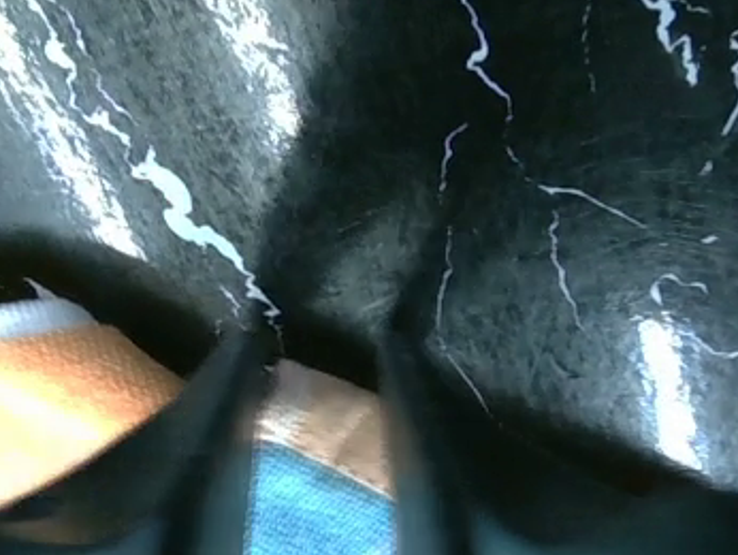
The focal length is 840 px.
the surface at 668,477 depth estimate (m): 0.162
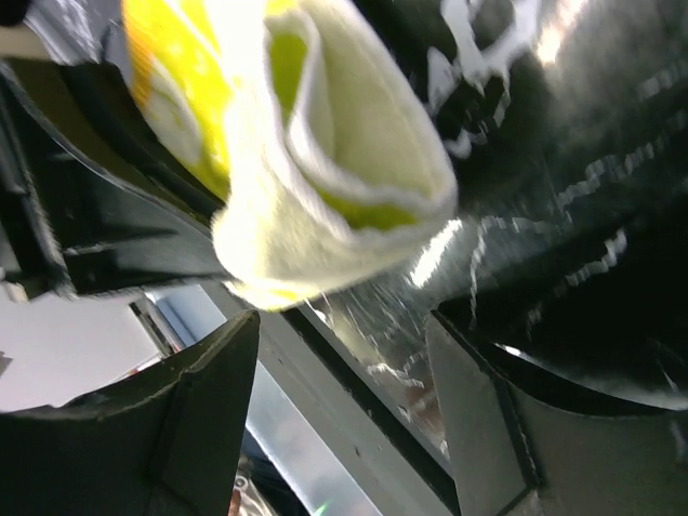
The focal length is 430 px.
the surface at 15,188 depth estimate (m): 0.172
